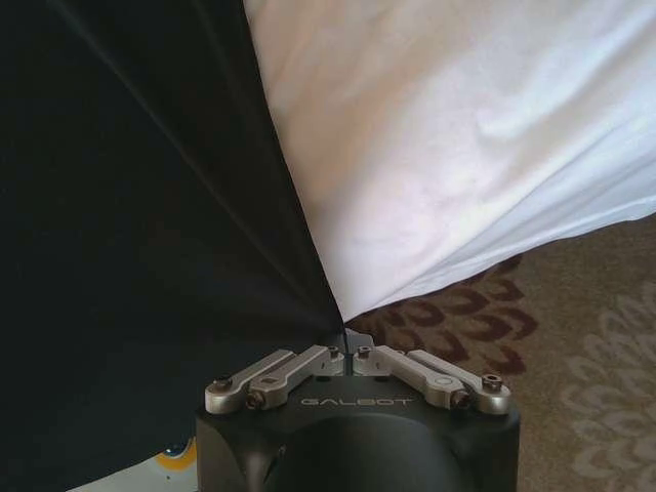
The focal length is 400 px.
Is the spot at pixel column 288, row 166 more than 10 cm from where the picture was taken? Yes or no? -> yes
Give me the depth of the spot at pixel column 254, row 82. A rough figure will do. -> 25 cm from the camera.
i need the depth for the spot at pixel column 280, row 53
A rough figure will do. -> It's roughly 25 cm from the lens.
